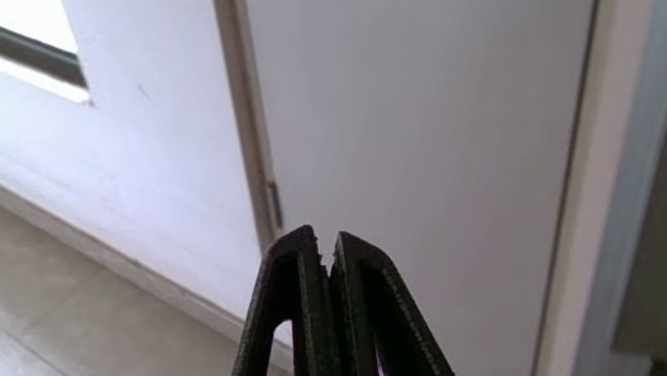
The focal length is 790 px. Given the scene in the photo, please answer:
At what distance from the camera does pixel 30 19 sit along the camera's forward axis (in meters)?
1.66

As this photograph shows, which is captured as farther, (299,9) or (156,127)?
(156,127)

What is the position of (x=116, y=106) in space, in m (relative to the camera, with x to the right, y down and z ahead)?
(-0.412, -0.154, 1.507)

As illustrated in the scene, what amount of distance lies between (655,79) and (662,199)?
23.6cm

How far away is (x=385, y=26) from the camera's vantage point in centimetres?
105.2

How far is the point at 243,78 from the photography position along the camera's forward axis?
4.145 feet

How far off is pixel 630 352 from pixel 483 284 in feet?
2.40

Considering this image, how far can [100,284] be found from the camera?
74.04 inches

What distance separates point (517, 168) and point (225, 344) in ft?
2.92

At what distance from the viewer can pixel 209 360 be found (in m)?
1.69

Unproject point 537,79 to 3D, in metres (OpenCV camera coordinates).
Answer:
(0.233, -0.122, 0.961)

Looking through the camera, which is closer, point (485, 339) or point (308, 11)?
point (308, 11)

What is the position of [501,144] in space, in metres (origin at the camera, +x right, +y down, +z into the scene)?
(0.212, -0.052, 1.046)

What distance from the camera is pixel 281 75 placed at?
122.0cm

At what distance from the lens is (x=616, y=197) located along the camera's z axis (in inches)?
27.82

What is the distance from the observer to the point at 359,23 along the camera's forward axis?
1075mm

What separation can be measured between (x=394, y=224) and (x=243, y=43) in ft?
1.18

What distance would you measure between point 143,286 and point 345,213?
29.15 inches

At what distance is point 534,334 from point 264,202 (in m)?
0.51

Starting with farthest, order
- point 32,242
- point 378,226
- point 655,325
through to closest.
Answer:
point 32,242, point 378,226, point 655,325

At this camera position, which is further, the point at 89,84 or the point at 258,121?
the point at 89,84

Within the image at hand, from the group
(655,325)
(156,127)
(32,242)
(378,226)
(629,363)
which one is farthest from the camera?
(32,242)

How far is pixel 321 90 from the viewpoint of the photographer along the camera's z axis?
1.19 meters
